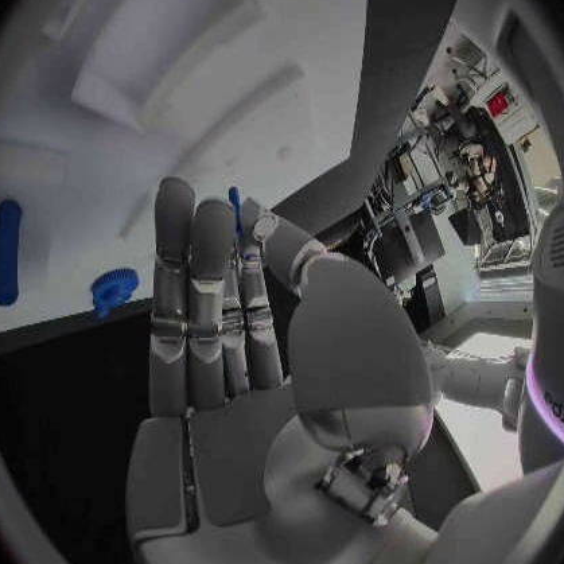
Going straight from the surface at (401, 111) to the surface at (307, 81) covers 168mm.
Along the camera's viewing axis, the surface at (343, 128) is 158mm out.
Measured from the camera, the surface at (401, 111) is 162mm away.
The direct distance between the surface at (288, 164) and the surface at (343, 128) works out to 68mm.
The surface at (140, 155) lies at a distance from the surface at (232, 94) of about 61mm.
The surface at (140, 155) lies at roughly 78mm from the camera.
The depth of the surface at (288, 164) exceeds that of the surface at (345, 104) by 52mm.
